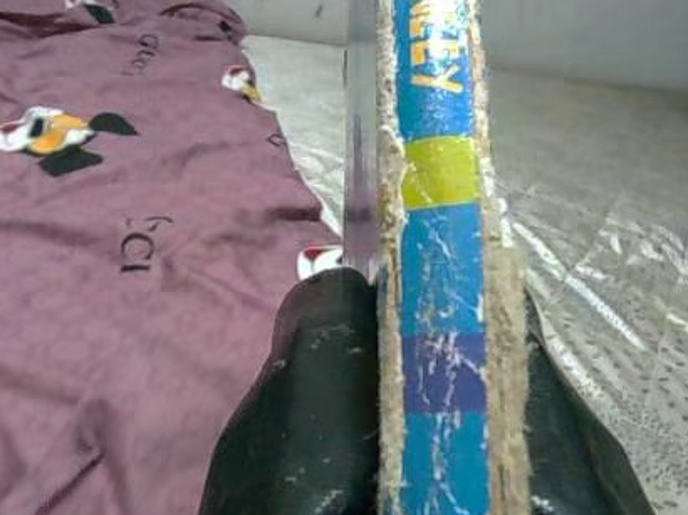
I want to know how far the surface at x=9, y=192 is from the surface at x=403, y=314. Answer in cm. Just the number. Answer: 54.3
What depth would a depth sensor at the camera report for the surface at x=9, y=192 in cm? Just the number. Answer: 53.3
The surface at x=54, y=116 and the surface at x=138, y=83: which one is nearer to the camera? Answer: surface at x=54, y=116
From where this photo was taken, how far away is the surface at x=482, y=277 in cm? Just the number. Answer: 6.2
Please report the distance between the lens and the surface at x=119, y=98. Answer in cm. Just the number. Answer: 74.8
